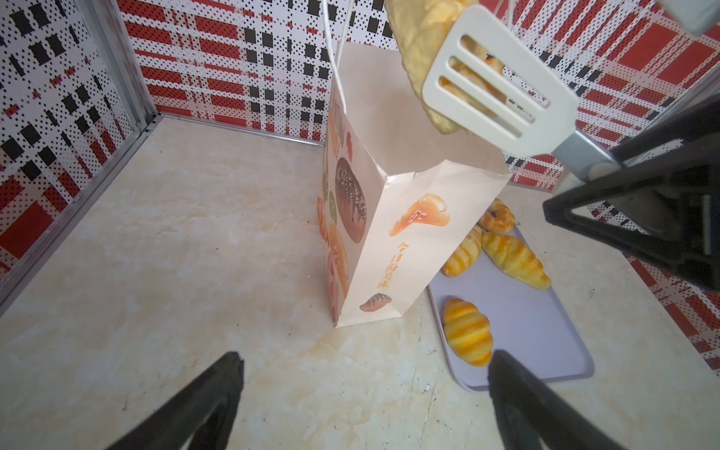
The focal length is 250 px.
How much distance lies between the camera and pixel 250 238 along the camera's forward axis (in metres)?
0.41

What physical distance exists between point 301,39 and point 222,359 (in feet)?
1.79

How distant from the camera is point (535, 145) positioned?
0.15 meters

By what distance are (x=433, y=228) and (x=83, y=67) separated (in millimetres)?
601

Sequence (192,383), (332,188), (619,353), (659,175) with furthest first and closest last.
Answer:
(619,353) > (332,188) > (659,175) > (192,383)

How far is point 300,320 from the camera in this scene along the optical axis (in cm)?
35.2

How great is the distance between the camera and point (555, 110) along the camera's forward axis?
136 millimetres

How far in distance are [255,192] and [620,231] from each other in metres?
0.48

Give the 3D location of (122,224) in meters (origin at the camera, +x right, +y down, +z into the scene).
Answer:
(-0.355, 0.004, 0.368)

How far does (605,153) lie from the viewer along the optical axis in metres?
0.14

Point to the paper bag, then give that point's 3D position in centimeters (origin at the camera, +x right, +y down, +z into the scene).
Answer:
[409,253], at (4.3, 2.9, 24.8)

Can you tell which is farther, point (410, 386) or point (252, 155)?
point (252, 155)

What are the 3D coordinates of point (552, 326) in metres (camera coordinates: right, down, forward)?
(0.332, 0.174, 0.450)

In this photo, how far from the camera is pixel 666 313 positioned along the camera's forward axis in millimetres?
553

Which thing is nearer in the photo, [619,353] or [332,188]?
[332,188]

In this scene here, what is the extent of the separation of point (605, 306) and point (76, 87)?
102.4 cm

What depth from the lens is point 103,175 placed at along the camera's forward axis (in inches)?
17.00

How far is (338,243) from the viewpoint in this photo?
278 mm
